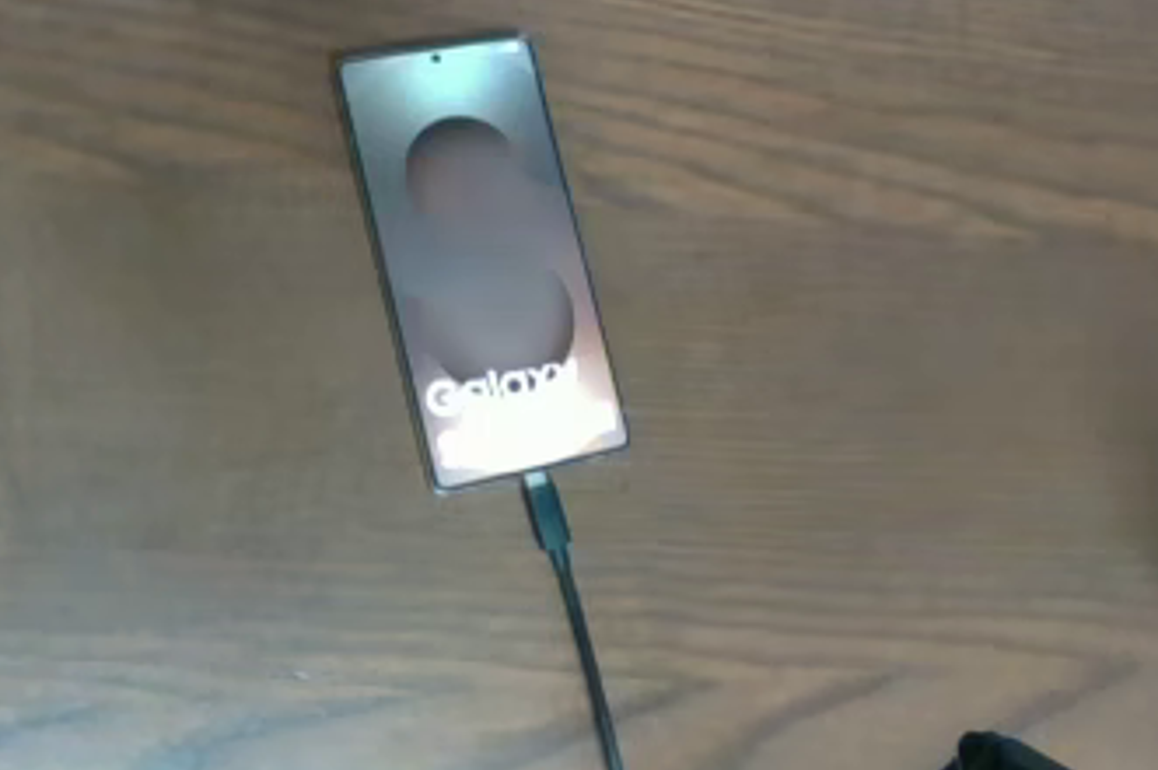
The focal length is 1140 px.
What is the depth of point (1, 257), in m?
0.39
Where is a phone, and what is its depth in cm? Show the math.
Location: (470, 204)
Edge pixels: (431, 48), (531, 471)
Apparent span = sqrt((531 - 431)^2 + (471 - 48)^2) = 435 px
Actual span ≈ 16.1 cm
Depth = focal length * actual span / apparent span = 1140 * 16.1 / 435 = 42.2 cm
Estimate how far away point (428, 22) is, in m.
0.44
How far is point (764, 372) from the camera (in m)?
0.45
